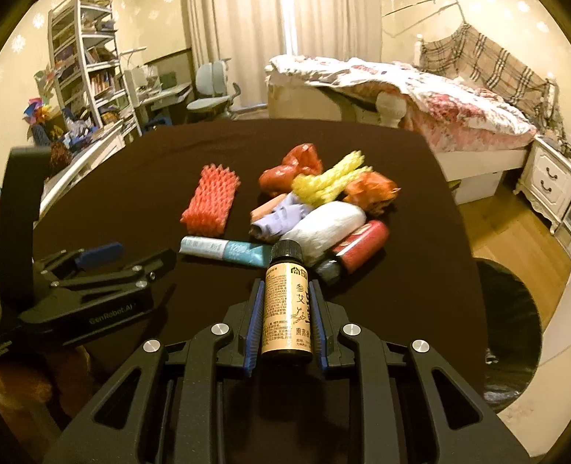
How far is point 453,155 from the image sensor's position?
2.426 ft

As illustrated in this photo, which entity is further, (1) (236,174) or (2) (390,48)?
(2) (390,48)

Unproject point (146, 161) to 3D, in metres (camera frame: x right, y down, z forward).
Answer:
(-0.283, -0.142, 0.384)

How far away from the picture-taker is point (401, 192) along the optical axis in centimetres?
23.7

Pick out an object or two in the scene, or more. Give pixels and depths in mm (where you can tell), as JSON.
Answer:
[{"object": "white wad", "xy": [327, 225], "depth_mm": 157}, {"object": "black-lined trash bin", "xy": [507, 325]}, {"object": "desk chair", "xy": [213, 93], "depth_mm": 2060}, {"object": "bed", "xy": [415, 96], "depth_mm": 496}, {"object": "red can", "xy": [360, 245], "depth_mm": 160}, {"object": "small brown bottle", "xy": [287, 306], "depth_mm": 102}]

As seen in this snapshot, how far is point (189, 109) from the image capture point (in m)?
1.89

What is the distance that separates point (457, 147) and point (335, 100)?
566 mm

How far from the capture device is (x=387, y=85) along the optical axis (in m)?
0.47

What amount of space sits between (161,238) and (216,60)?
271.4cm

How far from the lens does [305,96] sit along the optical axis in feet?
3.73

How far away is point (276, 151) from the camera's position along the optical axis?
336 mm

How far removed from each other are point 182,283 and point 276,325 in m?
0.12

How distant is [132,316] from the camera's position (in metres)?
0.10

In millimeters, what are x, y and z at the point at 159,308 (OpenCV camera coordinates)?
(-104, 63, 160)

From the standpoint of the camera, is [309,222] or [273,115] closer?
[309,222]

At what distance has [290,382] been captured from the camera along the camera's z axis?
0.12 m

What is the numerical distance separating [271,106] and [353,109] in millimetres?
1503

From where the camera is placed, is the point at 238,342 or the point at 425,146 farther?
the point at 425,146
